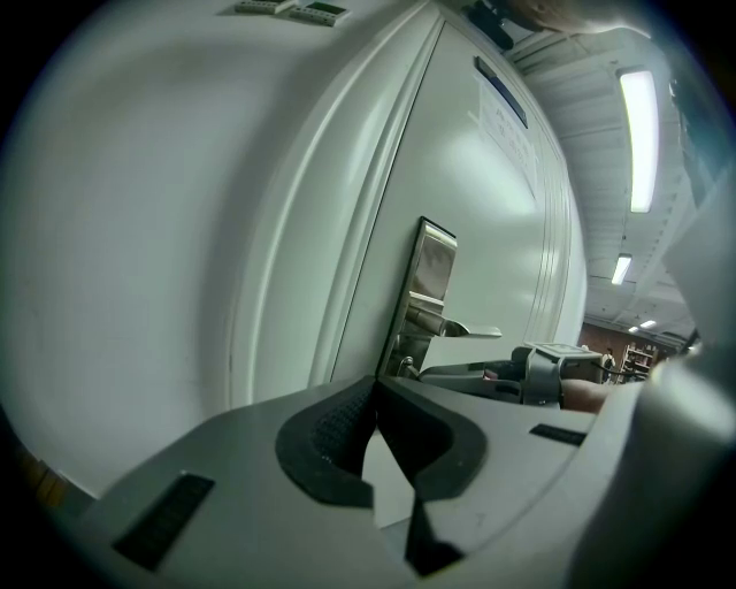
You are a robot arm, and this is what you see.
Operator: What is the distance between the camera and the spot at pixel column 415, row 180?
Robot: 20.7 centimeters
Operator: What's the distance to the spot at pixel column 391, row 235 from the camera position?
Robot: 20.5 centimeters
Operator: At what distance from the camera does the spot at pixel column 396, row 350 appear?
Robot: 21.9 centimeters
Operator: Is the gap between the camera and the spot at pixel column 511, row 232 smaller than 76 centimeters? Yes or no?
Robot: yes
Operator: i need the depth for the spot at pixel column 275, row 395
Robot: 15.8 centimeters
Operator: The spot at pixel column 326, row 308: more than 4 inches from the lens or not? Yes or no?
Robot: yes
